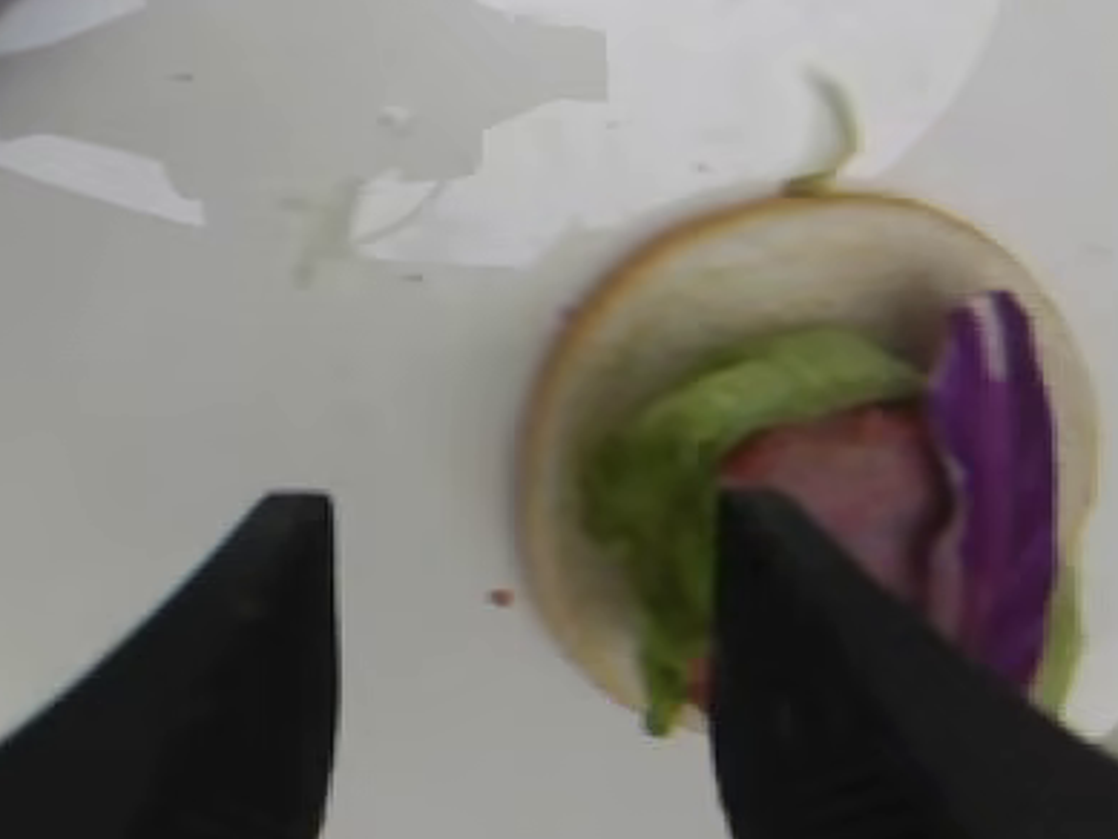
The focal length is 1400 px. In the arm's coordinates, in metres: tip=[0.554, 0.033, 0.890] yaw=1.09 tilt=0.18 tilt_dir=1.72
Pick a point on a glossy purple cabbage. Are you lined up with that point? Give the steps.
Glossy purple cabbage: pixel (990, 406)
Going straight down, the gripper lands at: (427, 285)
Offset right in the image ≈ 0.075 m
Offset up in the image ≈ -0.012 m
Image right, in the arm's axes = (cos(yaw), sin(yaw)) = (cos(1.09), sin(1.09)) = (0.462, 0.887)
Image up, in the arm's axes = (-sin(yaw), cos(yaw)) = (-0.887, 0.462)
Move = offset right · image right + offset up · image up = 0.075 · (0.462, 0.887) + (-0.012) · (-0.887, 0.462) = (0.045, 0.061) m
Target = tip + move = (0.554, 0.033) + (0.045, 0.061) = (0.599, 0.094) m
Length of the move = √(0.045² + 0.061²) = 0.076 m
Lined up (within 0.02 m)? 0.076 ≥ 0.02, so no
